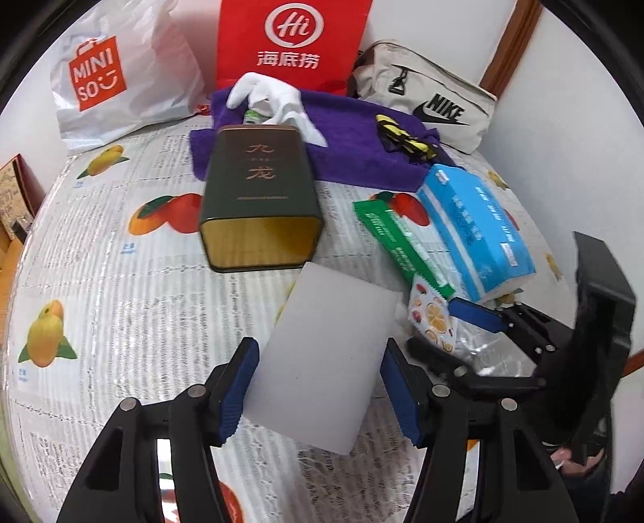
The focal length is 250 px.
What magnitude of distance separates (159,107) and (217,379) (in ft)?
1.193

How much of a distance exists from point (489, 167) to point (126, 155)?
72.8 centimetres

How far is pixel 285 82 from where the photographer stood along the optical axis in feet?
1.015

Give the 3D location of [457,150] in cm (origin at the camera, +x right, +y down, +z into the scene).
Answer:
(32.0, -29.5, 44.4)

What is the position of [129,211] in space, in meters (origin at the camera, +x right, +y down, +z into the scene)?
(-0.187, -0.068, 0.187)

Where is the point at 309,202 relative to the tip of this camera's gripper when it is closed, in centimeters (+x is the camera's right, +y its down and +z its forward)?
(-0.5, -8.3, 2.0)

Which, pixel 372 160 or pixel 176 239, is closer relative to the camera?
pixel 176 239

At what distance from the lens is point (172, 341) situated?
14.6 centimetres

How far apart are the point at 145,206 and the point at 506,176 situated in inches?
33.11

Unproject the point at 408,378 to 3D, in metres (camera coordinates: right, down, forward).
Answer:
(0.034, 0.037, 0.083)

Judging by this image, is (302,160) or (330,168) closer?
(302,160)

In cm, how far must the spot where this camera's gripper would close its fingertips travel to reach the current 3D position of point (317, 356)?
3.0

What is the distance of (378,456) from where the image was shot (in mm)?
135

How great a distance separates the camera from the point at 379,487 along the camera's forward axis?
0.123 metres

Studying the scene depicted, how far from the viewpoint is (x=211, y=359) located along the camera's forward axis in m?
0.147

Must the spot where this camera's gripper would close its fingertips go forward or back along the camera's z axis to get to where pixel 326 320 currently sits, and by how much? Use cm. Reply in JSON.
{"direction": "back", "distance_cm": 2.2}

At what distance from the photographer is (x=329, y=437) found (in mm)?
87

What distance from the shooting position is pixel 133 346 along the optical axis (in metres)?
0.136

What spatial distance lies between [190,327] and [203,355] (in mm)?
23

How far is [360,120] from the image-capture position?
0.358 metres

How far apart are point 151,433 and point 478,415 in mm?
113

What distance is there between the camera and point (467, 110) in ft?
1.174

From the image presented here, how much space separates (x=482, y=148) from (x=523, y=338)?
734mm

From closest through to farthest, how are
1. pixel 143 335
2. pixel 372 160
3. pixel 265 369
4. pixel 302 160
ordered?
pixel 265 369 < pixel 143 335 < pixel 302 160 < pixel 372 160

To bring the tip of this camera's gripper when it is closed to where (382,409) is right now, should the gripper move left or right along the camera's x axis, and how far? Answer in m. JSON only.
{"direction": "right", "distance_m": 0.046}

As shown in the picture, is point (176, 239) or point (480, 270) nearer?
point (176, 239)

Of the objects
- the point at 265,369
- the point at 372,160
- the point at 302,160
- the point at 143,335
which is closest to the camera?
the point at 265,369
